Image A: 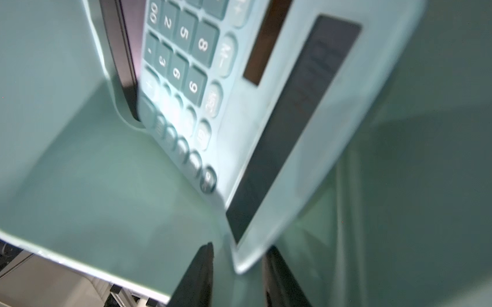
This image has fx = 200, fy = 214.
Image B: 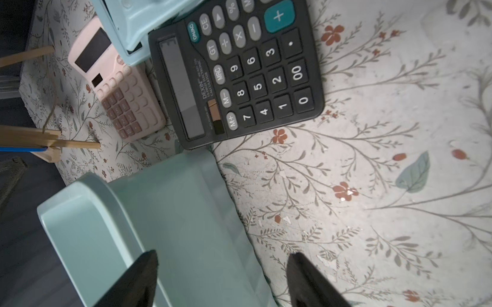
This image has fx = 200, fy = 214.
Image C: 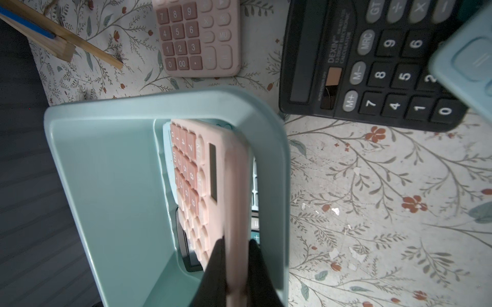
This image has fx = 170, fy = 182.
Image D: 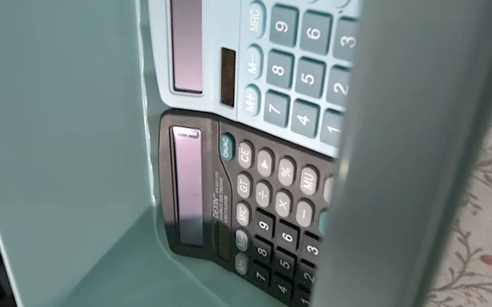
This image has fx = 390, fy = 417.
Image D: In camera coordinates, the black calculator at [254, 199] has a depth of 24 centimetres.
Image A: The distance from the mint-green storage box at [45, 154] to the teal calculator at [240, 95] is 14 centimetres.
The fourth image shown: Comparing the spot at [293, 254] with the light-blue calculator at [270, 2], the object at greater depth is the spot at [293, 254].
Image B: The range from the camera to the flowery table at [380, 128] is 17 centimetres.
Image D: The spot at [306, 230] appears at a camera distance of 23 centimetres.
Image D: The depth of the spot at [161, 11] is 22 centimetres.
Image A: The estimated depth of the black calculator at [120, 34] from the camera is 14 centimetres.
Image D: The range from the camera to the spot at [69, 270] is 26 centimetres.
